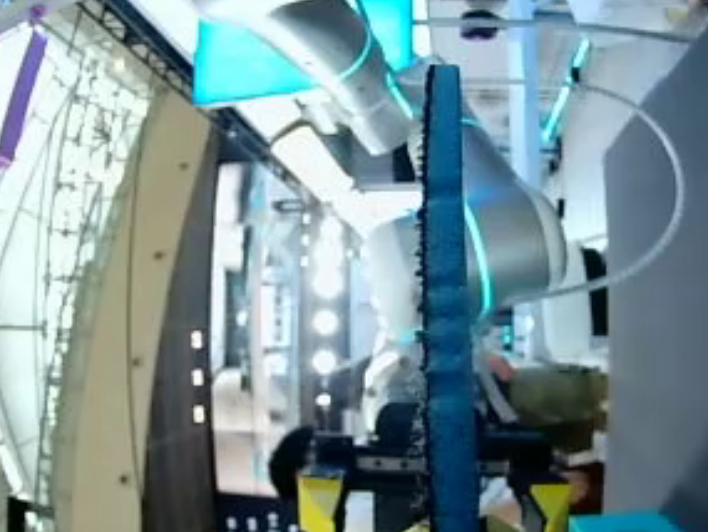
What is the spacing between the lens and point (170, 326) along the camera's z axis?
5971 mm

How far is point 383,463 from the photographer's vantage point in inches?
10.93

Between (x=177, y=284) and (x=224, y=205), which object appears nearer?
(x=177, y=284)

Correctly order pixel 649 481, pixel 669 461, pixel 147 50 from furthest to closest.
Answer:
pixel 147 50 → pixel 649 481 → pixel 669 461

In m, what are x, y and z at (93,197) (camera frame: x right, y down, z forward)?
(-2.874, -0.784, 5.219)

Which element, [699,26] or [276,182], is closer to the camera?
[699,26]

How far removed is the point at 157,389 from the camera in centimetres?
567.2

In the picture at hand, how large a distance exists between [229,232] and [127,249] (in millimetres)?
1434

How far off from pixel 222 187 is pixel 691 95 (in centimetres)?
657.1

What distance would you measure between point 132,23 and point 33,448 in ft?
13.874

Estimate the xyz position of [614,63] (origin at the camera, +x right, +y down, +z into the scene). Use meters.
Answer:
(1.660, -1.407, 3.019)

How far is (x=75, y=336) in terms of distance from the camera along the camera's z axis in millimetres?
5138

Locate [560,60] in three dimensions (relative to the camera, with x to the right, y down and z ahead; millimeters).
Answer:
(1642, -1770, 3944)

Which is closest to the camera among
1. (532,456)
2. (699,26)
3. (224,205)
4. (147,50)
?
(532,456)

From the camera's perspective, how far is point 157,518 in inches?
210.97

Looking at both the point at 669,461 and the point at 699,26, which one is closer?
the point at 669,461

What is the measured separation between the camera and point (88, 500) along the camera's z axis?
4804 millimetres

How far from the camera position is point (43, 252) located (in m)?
4.782

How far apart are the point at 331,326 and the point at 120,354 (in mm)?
2542

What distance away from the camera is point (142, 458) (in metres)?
5.303

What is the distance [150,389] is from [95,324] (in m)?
0.952

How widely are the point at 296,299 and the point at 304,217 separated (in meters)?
1.009

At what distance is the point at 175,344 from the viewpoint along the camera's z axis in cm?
602.5
